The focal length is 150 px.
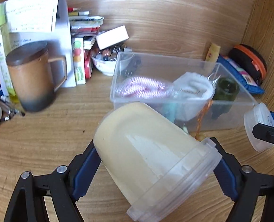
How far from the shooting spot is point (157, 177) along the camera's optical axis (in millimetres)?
69

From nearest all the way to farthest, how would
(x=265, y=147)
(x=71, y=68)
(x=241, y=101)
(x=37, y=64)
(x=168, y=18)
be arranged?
(x=265, y=147) → (x=37, y=64) → (x=241, y=101) → (x=71, y=68) → (x=168, y=18)

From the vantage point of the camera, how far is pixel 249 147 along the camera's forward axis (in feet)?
0.723

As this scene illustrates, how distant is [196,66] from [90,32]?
0.255 m

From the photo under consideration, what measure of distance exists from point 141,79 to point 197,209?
190mm

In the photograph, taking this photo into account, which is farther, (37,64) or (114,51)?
(114,51)

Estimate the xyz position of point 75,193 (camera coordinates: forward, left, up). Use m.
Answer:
(0.066, 0.035, -0.046)

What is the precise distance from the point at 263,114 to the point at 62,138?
294 mm

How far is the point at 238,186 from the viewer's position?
5.6 cm

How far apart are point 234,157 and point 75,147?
0.665ft

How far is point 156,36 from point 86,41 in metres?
0.212

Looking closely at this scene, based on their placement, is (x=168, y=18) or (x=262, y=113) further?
(x=168, y=18)

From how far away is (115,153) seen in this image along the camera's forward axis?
0.089 metres

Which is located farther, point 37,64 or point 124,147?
point 37,64

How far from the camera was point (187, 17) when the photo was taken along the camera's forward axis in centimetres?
34.3

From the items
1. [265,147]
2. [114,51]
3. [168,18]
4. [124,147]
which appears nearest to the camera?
[124,147]

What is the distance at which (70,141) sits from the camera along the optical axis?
20.9cm

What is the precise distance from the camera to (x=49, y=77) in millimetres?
234

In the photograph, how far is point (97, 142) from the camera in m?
0.102

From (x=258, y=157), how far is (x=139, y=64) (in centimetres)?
32.7

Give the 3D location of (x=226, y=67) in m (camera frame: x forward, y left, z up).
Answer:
(0.371, -0.275, 0.133)

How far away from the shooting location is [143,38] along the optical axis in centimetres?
37.5

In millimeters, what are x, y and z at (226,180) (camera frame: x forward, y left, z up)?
(68, -52, -44)
